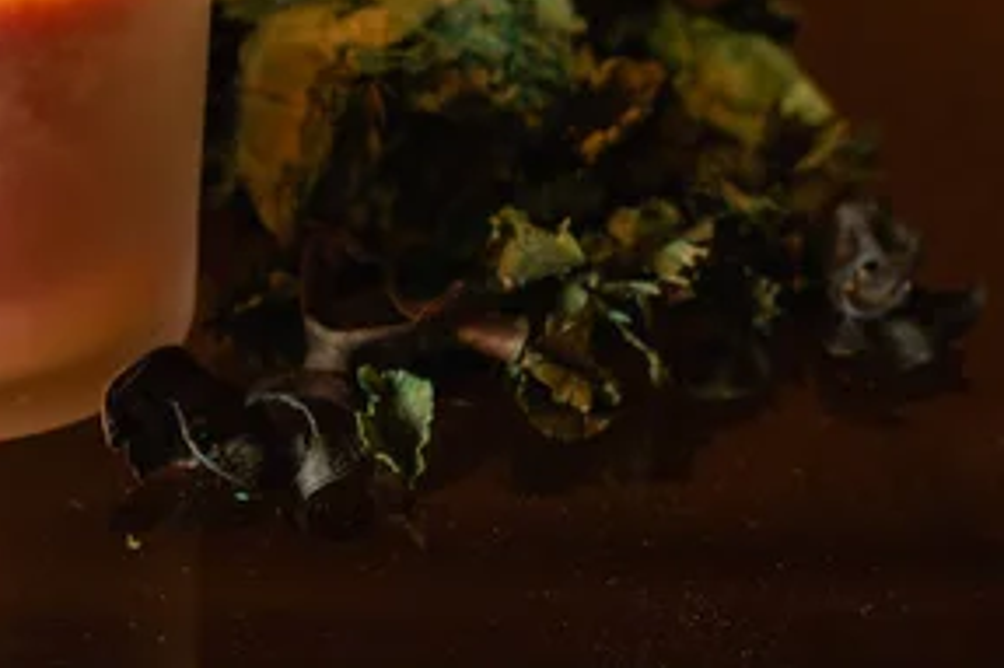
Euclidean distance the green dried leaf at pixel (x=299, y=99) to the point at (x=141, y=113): 2.0 in
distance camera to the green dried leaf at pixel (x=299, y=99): 28.0 in
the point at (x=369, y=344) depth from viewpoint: 26.7 in
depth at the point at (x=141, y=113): 26.3 in
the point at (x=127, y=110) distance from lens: 26.2 in
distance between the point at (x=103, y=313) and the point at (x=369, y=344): 1.5 in
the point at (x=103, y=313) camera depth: 26.6 in
